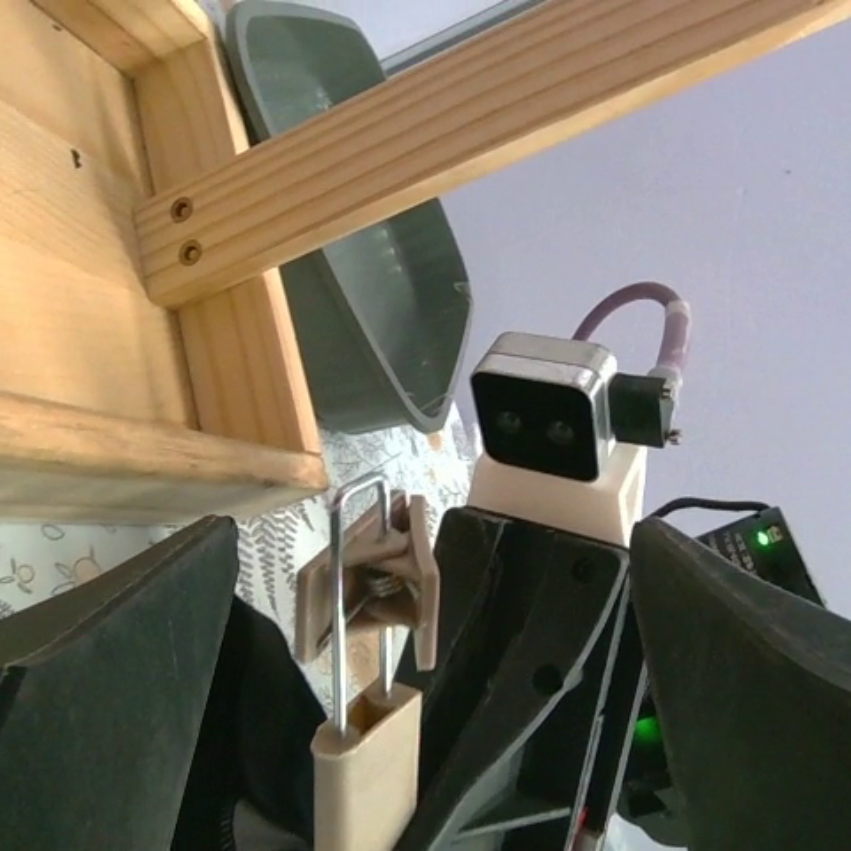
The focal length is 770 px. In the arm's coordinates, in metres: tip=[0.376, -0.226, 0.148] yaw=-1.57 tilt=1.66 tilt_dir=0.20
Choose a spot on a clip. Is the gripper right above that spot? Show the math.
Clip: at (383, 578)
Spot straight below the gripper: (359, 554)
Error right in the picture ~ 0.007 m
Error up in the picture ~ -0.001 m
Picture right, in the arm's axes = (cos(yaw), sin(yaw)) = (cos(-1.57), sin(-1.57)) = (0.001, -1.000)
Picture up, in the arm's axes = (-sin(yaw), cos(yaw)) = (1.000, 0.001)
Move = error right * picture right + error up * picture up = 0.007 * (0.001, -1.000) + (-0.001) * (1.000, 0.001) = (-0.001, -0.007) m
Goal = tip + move = (0.376, -0.226) + (-0.001, -0.007) = (0.375, -0.233) m
Length of the move = sqrt((-0.001)**2 + (-0.007)**2) = 0.007 m
Lined up (within 0.02 m)? 0.007 < 0.02, so yes
